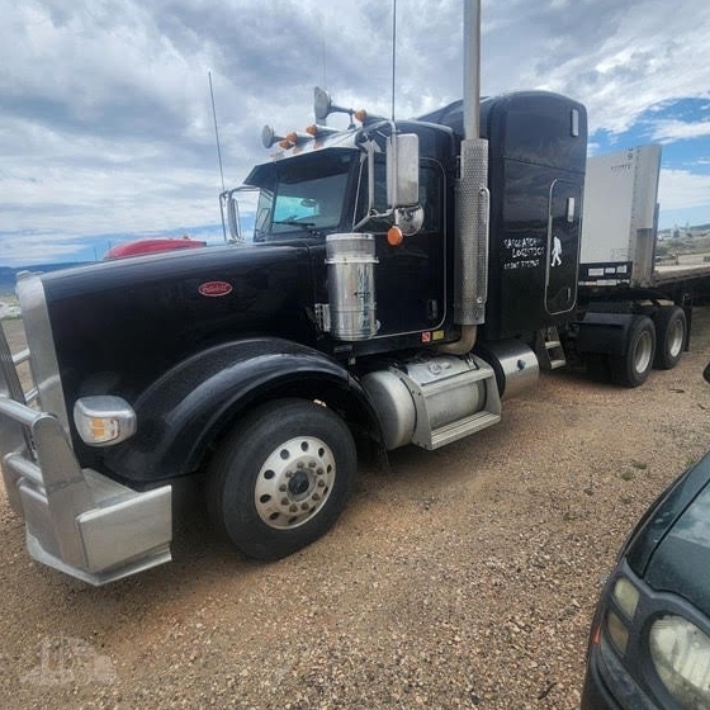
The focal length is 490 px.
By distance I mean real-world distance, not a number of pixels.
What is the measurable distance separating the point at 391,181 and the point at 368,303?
2.57 feet

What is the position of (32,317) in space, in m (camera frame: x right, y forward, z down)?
(-1.62, 2.48, -0.19)

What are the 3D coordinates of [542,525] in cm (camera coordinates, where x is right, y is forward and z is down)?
(118, 307, 107)

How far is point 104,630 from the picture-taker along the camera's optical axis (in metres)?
2.39

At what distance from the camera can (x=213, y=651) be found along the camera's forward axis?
7.37ft

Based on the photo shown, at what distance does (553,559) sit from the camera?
2727 mm

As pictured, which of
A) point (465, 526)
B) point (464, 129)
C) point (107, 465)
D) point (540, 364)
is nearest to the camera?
point (107, 465)

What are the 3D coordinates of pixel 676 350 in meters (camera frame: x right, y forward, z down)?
(4.70, 7.09, -0.07)

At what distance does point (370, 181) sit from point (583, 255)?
5059 mm

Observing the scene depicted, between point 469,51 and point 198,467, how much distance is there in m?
3.27

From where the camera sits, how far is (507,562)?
2.73m

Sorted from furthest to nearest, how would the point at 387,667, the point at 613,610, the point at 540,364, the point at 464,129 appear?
the point at 540,364, the point at 464,129, the point at 387,667, the point at 613,610

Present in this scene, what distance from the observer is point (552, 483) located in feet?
11.9

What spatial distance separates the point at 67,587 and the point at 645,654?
2767 mm

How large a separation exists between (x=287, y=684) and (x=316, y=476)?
1.07 metres

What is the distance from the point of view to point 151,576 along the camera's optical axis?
277cm

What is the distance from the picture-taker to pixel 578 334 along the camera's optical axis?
20.6ft

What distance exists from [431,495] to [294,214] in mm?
2368

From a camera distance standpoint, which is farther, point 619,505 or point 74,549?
point 619,505

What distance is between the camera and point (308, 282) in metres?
3.35

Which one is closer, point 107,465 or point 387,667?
point 387,667

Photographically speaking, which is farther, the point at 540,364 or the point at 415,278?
the point at 540,364

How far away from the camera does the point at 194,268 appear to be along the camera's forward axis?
2.88 meters
